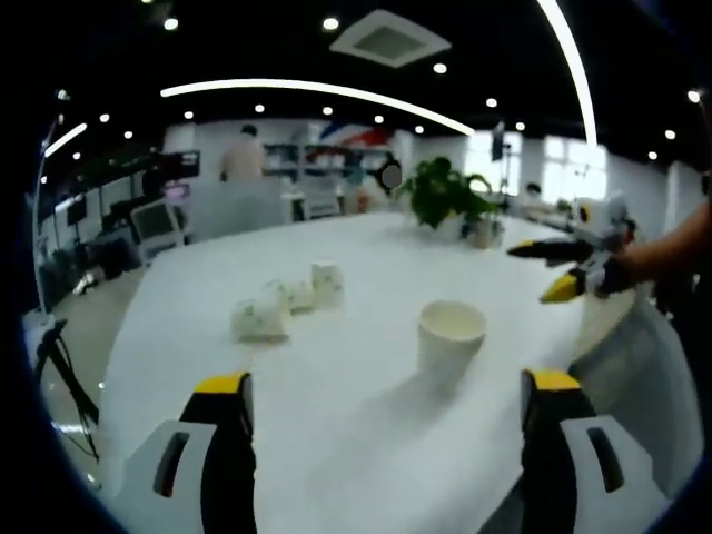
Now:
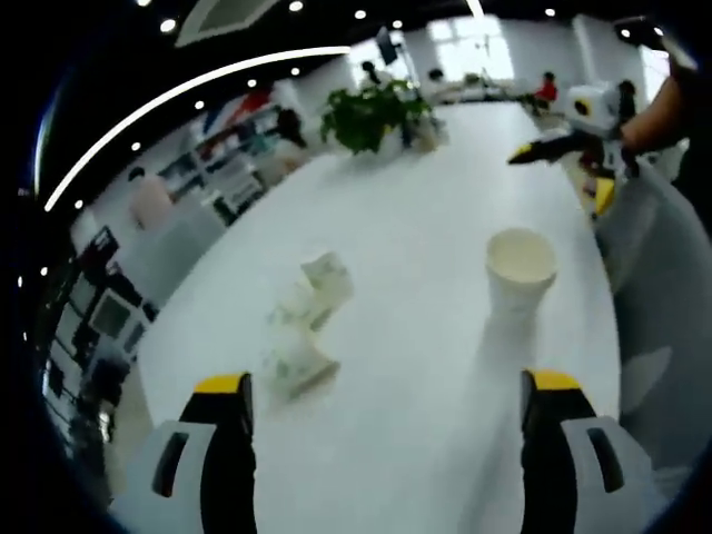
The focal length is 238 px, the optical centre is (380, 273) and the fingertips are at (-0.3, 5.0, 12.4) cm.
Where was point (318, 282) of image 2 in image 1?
[316, 284]
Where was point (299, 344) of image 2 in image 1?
[272, 304]
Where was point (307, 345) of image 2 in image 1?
[276, 314]
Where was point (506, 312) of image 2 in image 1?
[428, 367]
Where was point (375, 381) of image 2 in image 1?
[303, 364]
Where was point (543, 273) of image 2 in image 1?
[468, 334]
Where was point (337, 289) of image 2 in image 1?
[326, 298]
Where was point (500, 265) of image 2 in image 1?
[433, 326]
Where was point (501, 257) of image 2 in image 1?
[440, 320]
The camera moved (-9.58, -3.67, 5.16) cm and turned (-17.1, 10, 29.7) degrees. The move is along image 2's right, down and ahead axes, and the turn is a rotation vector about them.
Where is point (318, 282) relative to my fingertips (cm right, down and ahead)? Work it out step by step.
Match in image 1: (316, 284)
Lens distortion: small
Corrected for the turn = (316, 284) rotated by (17.1, -10, -29.7) degrees = (266, 258)
Parallax in x = 266 − 318 = -52 px
Pixels from centre = 266 − 380 = -114 px
Depth = (focal length × move right − pixels from centre × move ahead) ÷ parallax = (238 × (-9.58) − (-114) × 5.16) ÷ (-52) = (-2280.04 − (-588.24)) ÷ (-52) = -1691.8 ÷ (-52) = 32.5 cm
Right of the camera ≈ -8.7 cm
Down from the camera ≈ 1.2 cm
Offset = (right, down, depth) − fingertips = (-8.7, 1.2, 32.5) − (-0.3, 5.0, 12.4) = (-8.4, -3.8, 20.1) cm
Between the fingers? no
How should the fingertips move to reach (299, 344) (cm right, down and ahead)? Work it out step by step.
Match in image 1: (272, 304)
Lens distortion: small
Corrected for the turn = (272, 304) rotated by (17.1, -10, -29.7) degrees = (237, 299)
Parallax in x = 237 − 299 = -62 px
Pixels from centre = 237 − 380 = -143 px
Depth = (focal length × move right − pixels from centre × move ahead) ÷ parallax = (238 × (-9.58) − (-143) × 5.16) ÷ (-62) = (-2280.04 − (-737.88)) ÷ (-62) = -1542.16 ÷ (-62) = 24.9 cm
Right of the camera ≈ -9.1 cm
Down from the camera ≈ 7.9 cm
Offset = (right, down, depth) − fingertips = (-9.1, 7.9, 24.9) − (-0.3, 5.0, 12.4) = (-8.8, 2.9, 12.5) cm
Between the fingers? no
